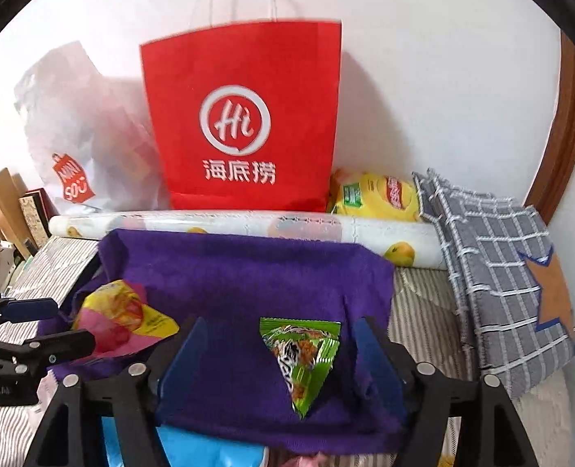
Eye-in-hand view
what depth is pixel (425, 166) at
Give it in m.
0.374 m
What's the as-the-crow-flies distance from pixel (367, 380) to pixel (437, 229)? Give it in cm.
22.0 cm
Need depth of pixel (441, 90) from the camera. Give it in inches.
11.3 in
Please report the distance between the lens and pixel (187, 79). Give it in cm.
23.0 cm
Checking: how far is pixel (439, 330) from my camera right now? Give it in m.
0.228 m
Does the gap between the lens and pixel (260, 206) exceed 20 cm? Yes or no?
yes
